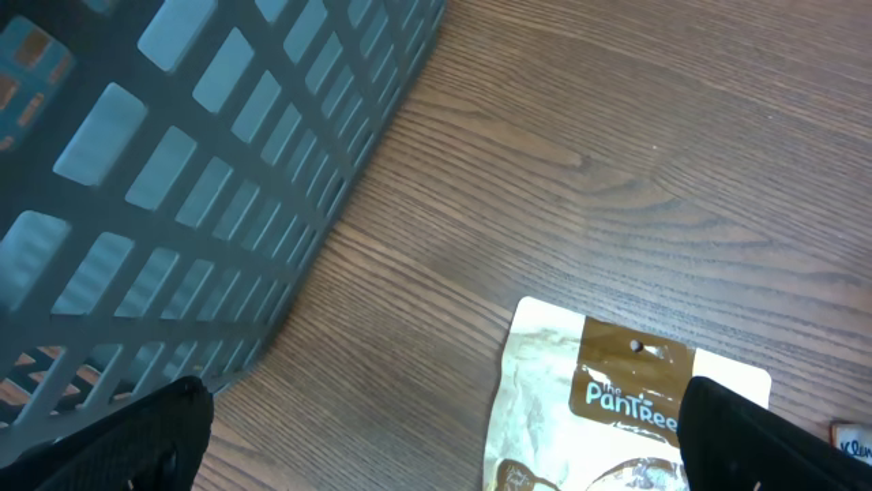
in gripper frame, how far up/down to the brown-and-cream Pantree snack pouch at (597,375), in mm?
down by 114 mm

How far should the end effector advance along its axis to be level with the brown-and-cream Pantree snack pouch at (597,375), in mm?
about 134 mm

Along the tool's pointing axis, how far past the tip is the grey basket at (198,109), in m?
about 0.073 m

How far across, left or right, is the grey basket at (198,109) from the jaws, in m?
left by 0.075 m

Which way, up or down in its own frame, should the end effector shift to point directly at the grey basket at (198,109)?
up

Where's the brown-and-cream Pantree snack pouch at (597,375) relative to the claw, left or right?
right

